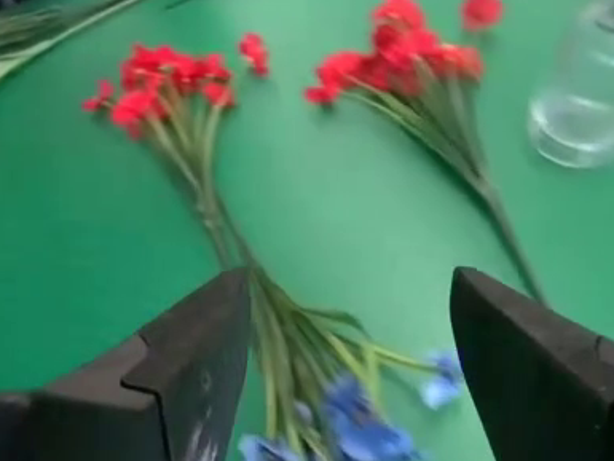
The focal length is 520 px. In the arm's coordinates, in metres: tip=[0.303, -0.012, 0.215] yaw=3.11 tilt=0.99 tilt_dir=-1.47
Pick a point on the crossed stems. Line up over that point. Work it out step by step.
Crossed stems: at (265, 311)
Spot straight below the gripper: (394, 439)
Offset right in the picture ~ -0.076 m
Offset up in the picture ~ 0.086 m
Picture right, in the arm's axes = (cos(yaw), sin(yaw)) = (cos(3.11), sin(3.11)) = (-1.000, 0.032)
Picture up, in the arm's axes = (-sin(yaw), cos(yaw)) = (-0.032, -1.000)
Move = offset right * picture right + offset up * picture up = -0.076 * (-1.000, 0.032) + 0.086 * (-0.032, -1.000) = (0.073, -0.088) m
New position = tip + move = (0.303, -0.012) + (0.073, -0.088) = (0.376, -0.100) m
Distance to move = sqrt(0.073**2 + (-0.088)**2) = 0.114 m
Lined up already (within 0.02 m)? 0.114 >= 0.02, so no
